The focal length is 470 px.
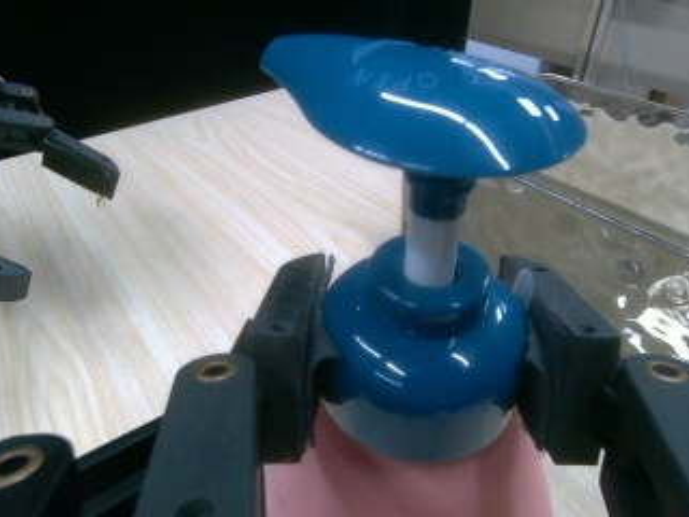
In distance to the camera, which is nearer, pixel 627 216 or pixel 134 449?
pixel 134 449

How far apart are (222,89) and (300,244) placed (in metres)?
0.794

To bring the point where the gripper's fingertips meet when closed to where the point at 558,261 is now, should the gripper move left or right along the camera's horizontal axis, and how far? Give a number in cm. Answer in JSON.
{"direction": "right", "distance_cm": 8.9}

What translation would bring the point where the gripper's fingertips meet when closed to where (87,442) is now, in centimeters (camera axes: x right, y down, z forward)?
(-12.7, 7.4, 9.8)

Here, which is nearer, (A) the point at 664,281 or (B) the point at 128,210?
(A) the point at 664,281

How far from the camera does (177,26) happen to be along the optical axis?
2.854ft

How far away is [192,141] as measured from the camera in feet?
1.457

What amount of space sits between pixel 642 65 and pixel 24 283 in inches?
68.07

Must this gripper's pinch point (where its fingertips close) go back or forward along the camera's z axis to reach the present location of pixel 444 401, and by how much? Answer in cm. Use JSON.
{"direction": "back", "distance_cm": 5.0}

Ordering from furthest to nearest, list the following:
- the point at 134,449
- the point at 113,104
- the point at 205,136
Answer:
the point at 113,104 > the point at 205,136 > the point at 134,449

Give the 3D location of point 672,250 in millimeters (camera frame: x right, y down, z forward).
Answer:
(127, -3, 174)

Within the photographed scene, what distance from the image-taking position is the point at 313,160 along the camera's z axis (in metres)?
0.407

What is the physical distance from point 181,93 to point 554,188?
79.1cm

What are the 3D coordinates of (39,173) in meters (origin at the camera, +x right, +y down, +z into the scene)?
(-0.258, -0.072, 0.407)

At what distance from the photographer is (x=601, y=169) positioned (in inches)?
13.28

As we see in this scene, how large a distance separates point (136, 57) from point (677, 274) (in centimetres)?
89.3

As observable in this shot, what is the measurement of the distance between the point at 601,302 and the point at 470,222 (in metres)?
0.080

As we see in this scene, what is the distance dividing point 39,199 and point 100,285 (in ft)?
0.441

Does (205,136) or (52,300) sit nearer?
(52,300)

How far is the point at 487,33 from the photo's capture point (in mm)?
1796

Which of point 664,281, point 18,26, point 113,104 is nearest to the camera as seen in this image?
point 664,281

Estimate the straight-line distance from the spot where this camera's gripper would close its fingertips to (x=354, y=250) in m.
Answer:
0.195

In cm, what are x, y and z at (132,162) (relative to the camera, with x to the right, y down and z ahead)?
(-18.4, -8.3, 41.5)

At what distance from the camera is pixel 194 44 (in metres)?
0.911

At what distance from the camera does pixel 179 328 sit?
0.858ft

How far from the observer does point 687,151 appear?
0.289 meters

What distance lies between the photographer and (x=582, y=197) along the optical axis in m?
0.347
